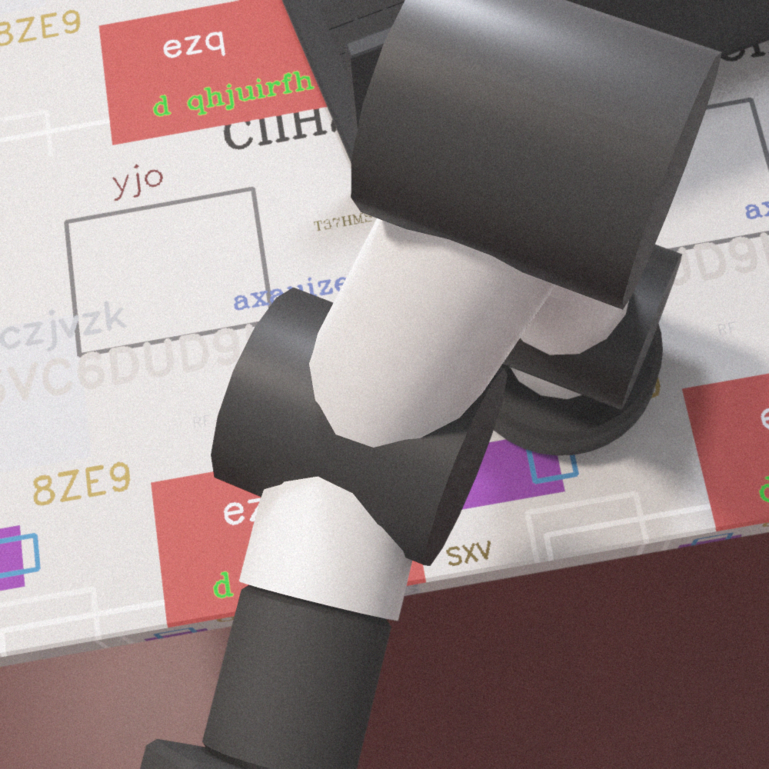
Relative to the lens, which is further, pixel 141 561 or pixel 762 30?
pixel 762 30

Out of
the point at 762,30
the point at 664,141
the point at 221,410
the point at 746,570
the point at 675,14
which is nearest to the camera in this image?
the point at 664,141

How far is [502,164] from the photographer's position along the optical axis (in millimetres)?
429

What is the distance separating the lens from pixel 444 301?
0.482 m

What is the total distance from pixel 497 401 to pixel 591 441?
223 mm

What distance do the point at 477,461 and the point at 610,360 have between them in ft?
0.452

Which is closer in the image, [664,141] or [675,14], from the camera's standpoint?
[664,141]

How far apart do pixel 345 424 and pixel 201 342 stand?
13.14 inches

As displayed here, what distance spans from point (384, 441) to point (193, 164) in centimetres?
40.5

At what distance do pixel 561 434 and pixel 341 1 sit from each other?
313mm

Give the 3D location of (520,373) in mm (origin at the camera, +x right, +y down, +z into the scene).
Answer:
(72, -6, 787)

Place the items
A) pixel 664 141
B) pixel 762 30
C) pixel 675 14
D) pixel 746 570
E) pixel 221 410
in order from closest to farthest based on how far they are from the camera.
pixel 664 141 < pixel 221 410 < pixel 675 14 < pixel 762 30 < pixel 746 570

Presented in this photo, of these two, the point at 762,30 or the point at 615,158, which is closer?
the point at 615,158

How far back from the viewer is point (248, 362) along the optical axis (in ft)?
1.815

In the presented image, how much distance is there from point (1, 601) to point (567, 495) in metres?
0.317

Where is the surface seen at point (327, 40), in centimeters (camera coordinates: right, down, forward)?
(-3.5, -20.9, 90.4)

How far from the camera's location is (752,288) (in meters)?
0.846

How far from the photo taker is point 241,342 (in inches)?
33.72

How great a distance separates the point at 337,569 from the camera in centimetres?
54.7

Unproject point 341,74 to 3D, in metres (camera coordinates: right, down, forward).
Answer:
(-0.026, -0.187, 0.896)

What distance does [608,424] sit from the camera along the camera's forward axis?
790 mm

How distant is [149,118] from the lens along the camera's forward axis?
909 mm

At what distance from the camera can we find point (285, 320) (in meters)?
0.562
